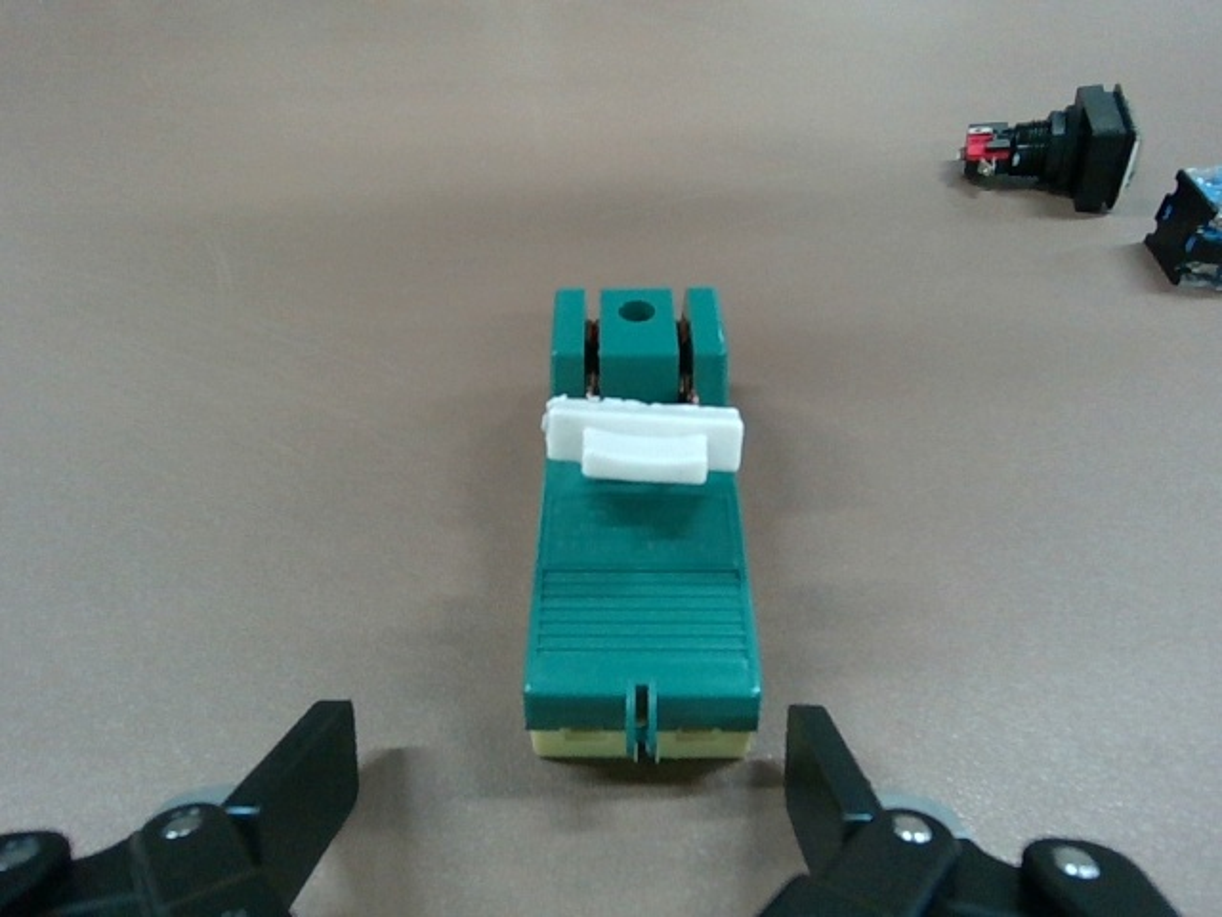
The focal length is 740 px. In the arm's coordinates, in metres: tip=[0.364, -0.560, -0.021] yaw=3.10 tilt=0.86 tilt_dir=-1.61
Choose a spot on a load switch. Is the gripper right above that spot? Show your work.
Load switch: at (640, 574)
Where the gripper would land: (570, 746)
Error right in the image ~ 0.015 m
Error up in the image ~ 0.017 m
Image right, in the arm's axes = (cos(yaw), sin(yaw)) = (cos(3.10), sin(3.10)) = (-0.999, 0.042)
Image up, in the arm's axes = (-sin(yaw), cos(yaw)) = (-0.042, -0.999)
Move = error right * image right + error up * image up = 0.015 * (-0.999, 0.042) + 0.017 * (-0.042, -0.999) = (-0.016, -0.016) m
New position = tip + move = (0.364, -0.560) + (-0.016, -0.016) = (0.348, -0.576) m
Length of the move = sqrt((-0.016)**2 + (-0.016)**2) = 0.023 m
Lined up (within 0.02 m)? 0.023 >= 0.02, so no
